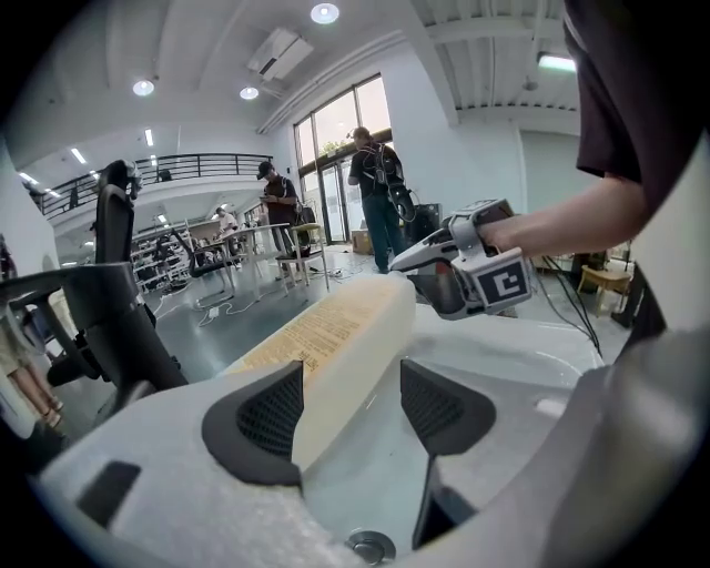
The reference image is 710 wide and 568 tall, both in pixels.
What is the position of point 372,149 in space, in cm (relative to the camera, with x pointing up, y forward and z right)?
(154.6, 167.0, 20.5)

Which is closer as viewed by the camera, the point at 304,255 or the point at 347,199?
the point at 304,255

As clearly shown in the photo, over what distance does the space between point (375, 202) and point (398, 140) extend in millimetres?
2272

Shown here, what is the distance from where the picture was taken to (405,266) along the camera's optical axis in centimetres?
25.4

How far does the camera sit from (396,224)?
2083 mm

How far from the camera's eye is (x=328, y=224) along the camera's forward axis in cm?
506.6

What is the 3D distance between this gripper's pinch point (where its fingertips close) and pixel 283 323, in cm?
125.3

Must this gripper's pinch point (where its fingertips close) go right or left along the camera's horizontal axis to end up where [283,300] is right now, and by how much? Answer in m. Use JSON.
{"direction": "left", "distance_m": 0.731}

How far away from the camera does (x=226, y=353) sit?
882 millimetres

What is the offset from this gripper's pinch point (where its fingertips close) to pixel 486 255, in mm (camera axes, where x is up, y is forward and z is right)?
(79, 36, 128)

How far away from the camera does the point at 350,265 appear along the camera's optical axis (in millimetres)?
2637

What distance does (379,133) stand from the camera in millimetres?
3154

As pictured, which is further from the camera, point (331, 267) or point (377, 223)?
point (331, 267)

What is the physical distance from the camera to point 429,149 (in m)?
2.594

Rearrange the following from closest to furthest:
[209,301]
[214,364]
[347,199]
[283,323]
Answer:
1. [214,364]
2. [283,323]
3. [209,301]
4. [347,199]

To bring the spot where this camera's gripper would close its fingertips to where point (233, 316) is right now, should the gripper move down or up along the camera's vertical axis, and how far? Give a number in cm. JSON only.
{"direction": "down", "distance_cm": 29.1}

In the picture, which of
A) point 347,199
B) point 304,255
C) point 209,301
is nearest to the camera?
point 304,255

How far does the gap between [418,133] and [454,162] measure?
3.074 ft

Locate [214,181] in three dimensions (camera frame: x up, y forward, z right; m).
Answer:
(2.963, 3.687, -4.189)

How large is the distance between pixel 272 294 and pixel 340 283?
2.589 feet

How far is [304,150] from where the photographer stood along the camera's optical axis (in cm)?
459.3

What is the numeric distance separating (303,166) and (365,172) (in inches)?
168.77

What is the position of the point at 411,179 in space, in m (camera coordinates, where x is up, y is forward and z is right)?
(2.077, 3.033, 1.153)

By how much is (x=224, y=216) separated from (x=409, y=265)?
4.886 metres

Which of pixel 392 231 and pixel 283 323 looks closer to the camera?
pixel 283 323

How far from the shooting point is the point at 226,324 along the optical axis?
4.011ft

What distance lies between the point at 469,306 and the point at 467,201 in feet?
11.199
